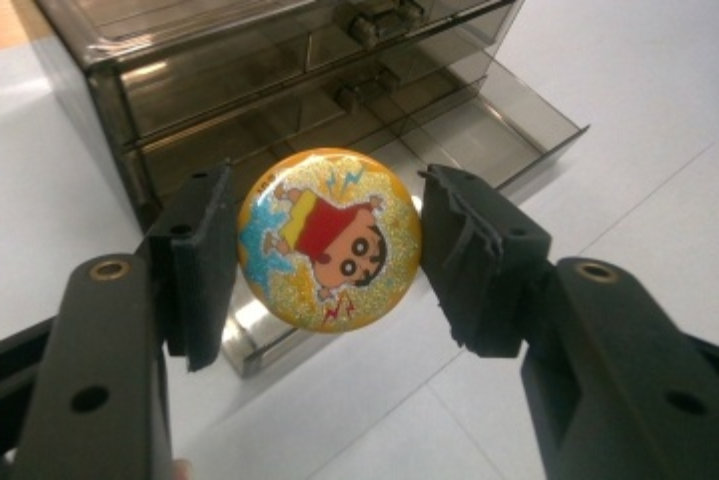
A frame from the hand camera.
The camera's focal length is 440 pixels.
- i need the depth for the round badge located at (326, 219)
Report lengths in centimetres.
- The camera is 9.6 centimetres from the round badge located at (326, 219).
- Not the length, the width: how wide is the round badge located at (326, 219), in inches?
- The round badge located at (326, 219): about 1.6 inches.
